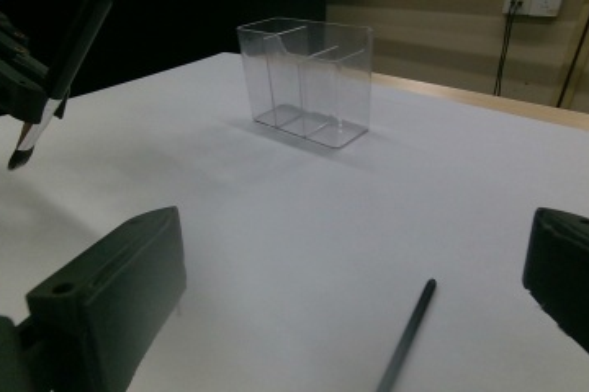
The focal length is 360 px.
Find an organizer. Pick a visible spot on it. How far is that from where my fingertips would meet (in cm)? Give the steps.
Where the fingertips would meet: at (349, 215), depth ~ 11.2 cm
Organizer: at (295, 103), depth ~ 34.6 cm
Ahead = object depth - fingertip depth = 34.6 - 11.2 = 23.4 cm
Right of the fingertips ~ -3.5 cm
Down from the fingertips ~ -9.6 cm
Straight-line distance = sqrt(ahead**2 + right**2 + down**2) = sqrt(23.4**2 + (-3.5)**2 + (-9.6)**2) = 25.5 cm
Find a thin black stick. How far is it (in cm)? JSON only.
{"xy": [393, 369], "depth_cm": 16.7}
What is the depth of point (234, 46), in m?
1.023
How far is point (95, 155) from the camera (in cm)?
35.7
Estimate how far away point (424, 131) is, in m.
0.366
